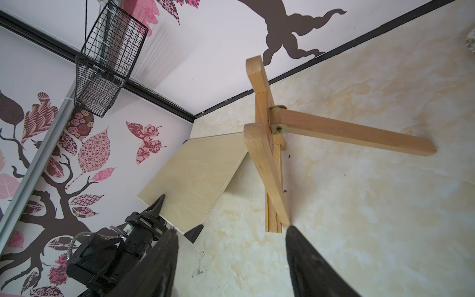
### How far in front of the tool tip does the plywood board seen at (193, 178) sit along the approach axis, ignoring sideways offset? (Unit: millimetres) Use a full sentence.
The forward distance from the fingertips along the gripper's axis to the plywood board seen at (193, 178) is 321 millimetres.

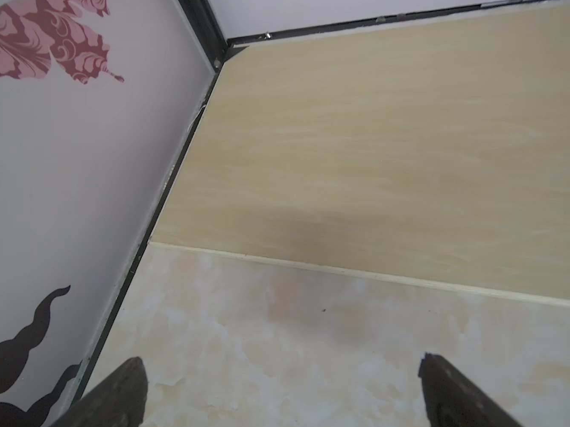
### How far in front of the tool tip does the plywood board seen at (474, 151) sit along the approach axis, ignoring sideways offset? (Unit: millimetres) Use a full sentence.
The forward distance from the fingertips along the gripper's axis to the plywood board seen at (474, 151) is 190 millimetres.

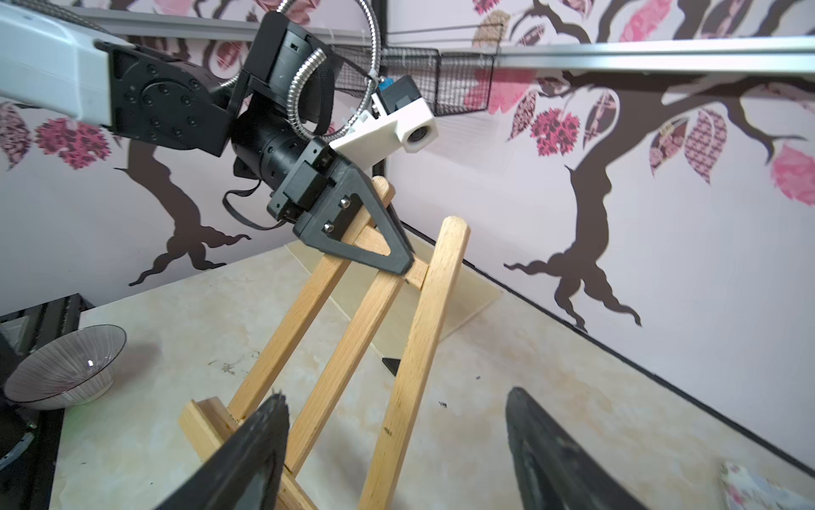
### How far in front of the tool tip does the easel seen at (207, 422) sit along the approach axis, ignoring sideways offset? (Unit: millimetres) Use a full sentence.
The forward distance from the fingertips along the gripper's axis to the easel seen at (207, 422) is 79 millimetres.

